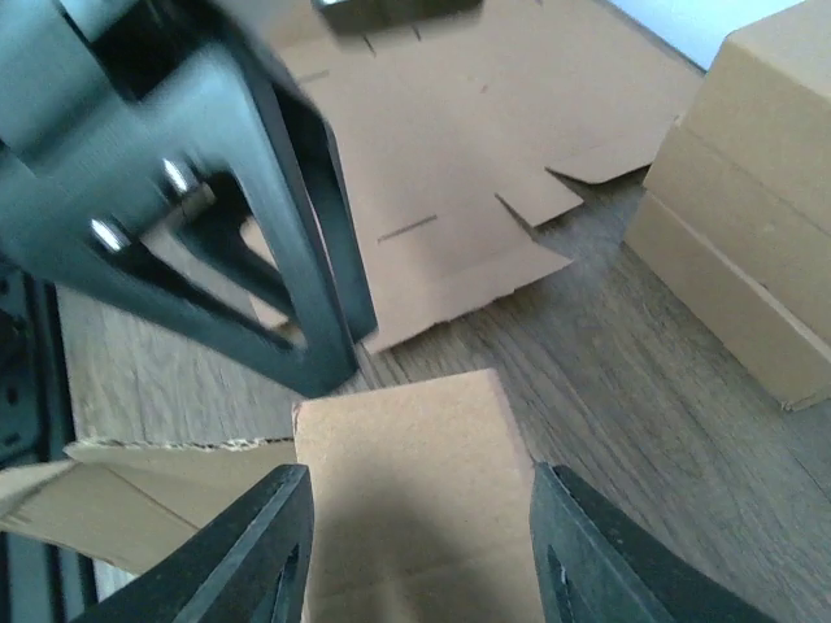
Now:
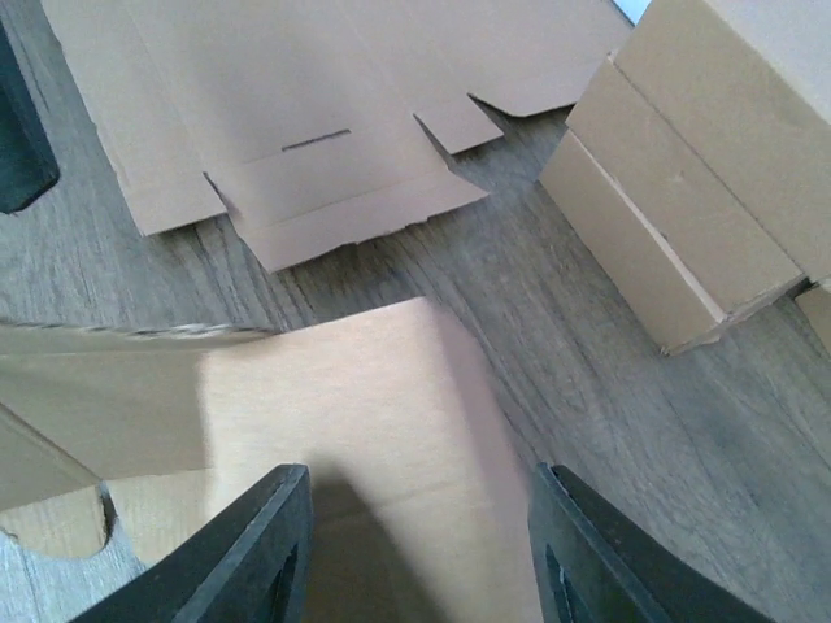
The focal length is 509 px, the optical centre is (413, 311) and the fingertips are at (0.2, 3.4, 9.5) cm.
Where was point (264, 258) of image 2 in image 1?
[366, 341]
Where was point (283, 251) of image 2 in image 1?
[383, 333]
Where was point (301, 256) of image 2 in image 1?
[399, 336]
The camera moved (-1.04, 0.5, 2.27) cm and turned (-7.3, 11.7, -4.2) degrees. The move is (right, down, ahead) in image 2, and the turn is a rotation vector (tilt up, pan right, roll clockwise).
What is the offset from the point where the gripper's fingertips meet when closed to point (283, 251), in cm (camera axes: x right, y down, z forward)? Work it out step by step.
Match in image 1: (383, 333)
Lens distortion: small, but the shift is too small to rely on once the turn is undone
Estimated depth ≈ 33.8 cm
Right of the camera = (x - centre x) × depth / focal length = (283 - 413) × 33.8 / 509 = -8.6 cm
Down from the camera = (y - centre y) × depth / focal length = (251 - 311) × 33.8 / 509 = -4.0 cm
Offset = (right, down, depth) - fingertips = (-8.6, -4.0, 33.8) - (0.2, 3.4, 9.5) = (-8.8, -7.4, 24.3) cm
Would closing now pinch that exact spot? no
